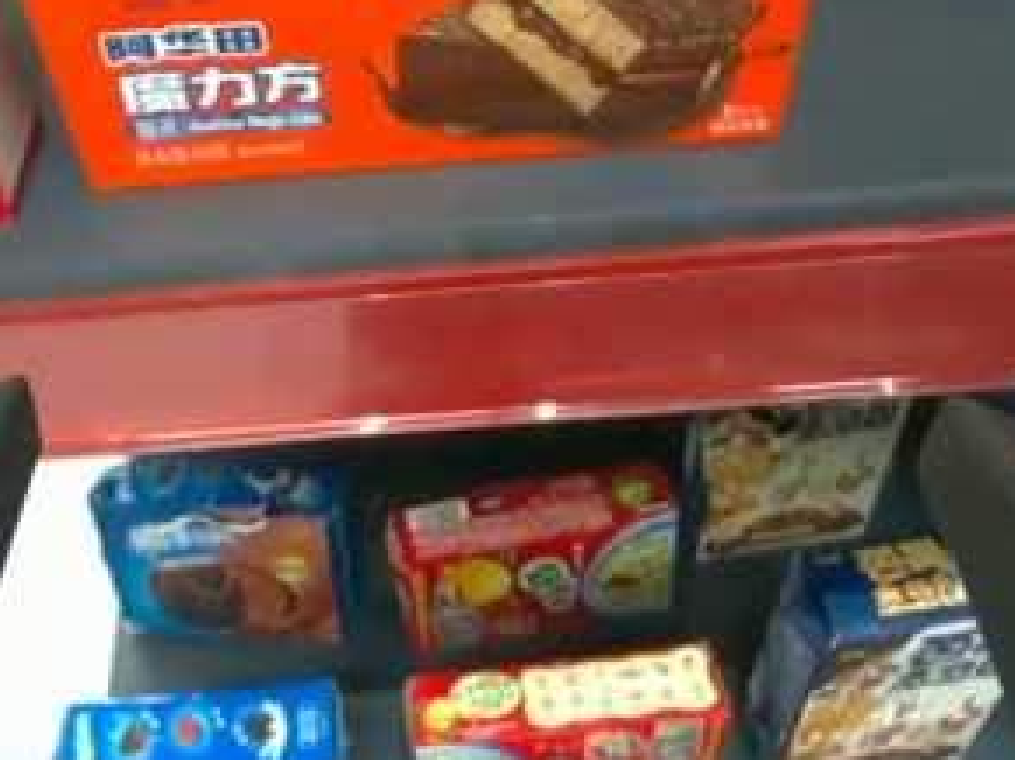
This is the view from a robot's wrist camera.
Prompt: Length of the red box at <540, 555> (longest side), in centimeters?
Response: 14.5 cm

Prompt: Measure how far the orange cardboard box at <313, 12> and the red box at <540, 555> are from each other. Report lengths in centimeters.
Response: 37.9 cm

Prompt: How far away from the viewer does the orange cardboard box at <313, 12> sit, in centimeters?
Response: 23.9 cm

Prompt: Camera distance of the red box at <540, 555>, in centimeters?
Response: 58.2 cm

